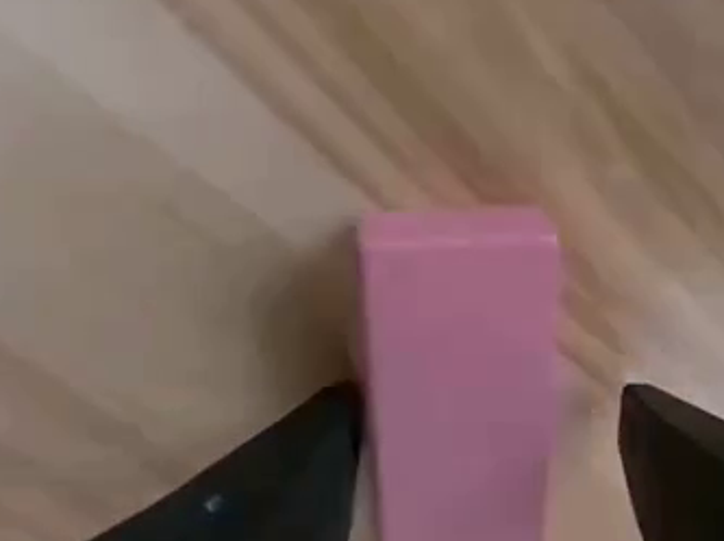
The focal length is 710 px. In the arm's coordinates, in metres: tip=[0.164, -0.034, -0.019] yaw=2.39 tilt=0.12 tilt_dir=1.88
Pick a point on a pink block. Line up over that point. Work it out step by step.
Pink block: at (464, 270)
Where the gripper would land: (502, 412)
Offset right in the picture ≈ -0.010 m
Offset up in the picture ≈ 0.031 m
Picture right, in the arm's axes = (cos(yaw), sin(yaw)) = (cos(2.39), sin(2.39)) = (-0.731, 0.683)
Picture up, in the arm's axes = (-sin(yaw), cos(yaw)) = (-0.683, -0.731)
Move = offset right * picture right + offset up * picture up = -0.010 * (-0.731, 0.683) + 0.031 * (-0.683, -0.731) = (-0.014, -0.029) m
Goal = tip + move = (0.164, -0.034) + (-0.014, -0.029) = (0.150, -0.063) m
Length of the move = sqrt((-0.014)^2 + (-0.029)^2) = 0.032 m
Lined up before the move (within 0.02 m)? 0.032 >= 0.02, so no
